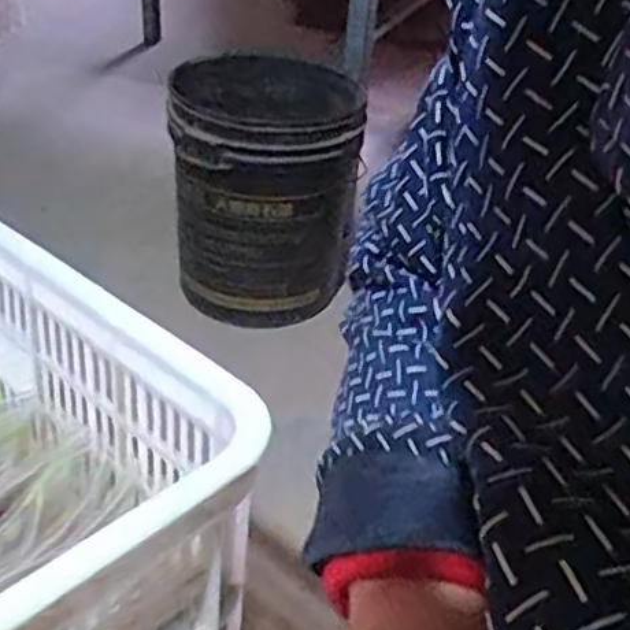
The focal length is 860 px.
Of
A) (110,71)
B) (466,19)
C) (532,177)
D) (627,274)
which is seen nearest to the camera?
(627,274)

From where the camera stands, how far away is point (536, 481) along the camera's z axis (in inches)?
7.14

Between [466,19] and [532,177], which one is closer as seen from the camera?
[532,177]

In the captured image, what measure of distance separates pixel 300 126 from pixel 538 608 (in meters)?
1.31

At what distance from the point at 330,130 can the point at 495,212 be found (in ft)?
4.02

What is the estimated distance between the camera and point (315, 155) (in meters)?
1.43

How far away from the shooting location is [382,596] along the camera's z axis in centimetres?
30.9

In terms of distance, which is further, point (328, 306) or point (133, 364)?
point (328, 306)

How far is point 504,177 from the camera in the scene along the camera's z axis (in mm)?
225

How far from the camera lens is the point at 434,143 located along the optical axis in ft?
1.12

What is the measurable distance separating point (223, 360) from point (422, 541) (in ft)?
4.12

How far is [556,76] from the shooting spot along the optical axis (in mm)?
220

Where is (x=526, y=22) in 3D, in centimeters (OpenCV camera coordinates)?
(5.6, -7.7, 22.5)

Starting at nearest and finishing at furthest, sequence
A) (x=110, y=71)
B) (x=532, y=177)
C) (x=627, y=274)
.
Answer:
(x=627, y=274) → (x=532, y=177) → (x=110, y=71)

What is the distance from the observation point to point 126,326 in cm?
50.5

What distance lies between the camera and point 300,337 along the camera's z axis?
1600 mm

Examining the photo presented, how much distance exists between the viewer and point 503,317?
0.22 meters

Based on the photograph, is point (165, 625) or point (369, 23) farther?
point (369, 23)

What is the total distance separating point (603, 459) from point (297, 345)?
1.42 metres

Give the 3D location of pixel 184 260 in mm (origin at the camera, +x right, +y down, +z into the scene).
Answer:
(-215, -89, 1411)

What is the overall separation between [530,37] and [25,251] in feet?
1.41

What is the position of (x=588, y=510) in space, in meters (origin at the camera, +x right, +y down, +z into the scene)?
(0.056, 0.040, 0.177)

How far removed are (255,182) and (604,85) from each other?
1211 millimetres
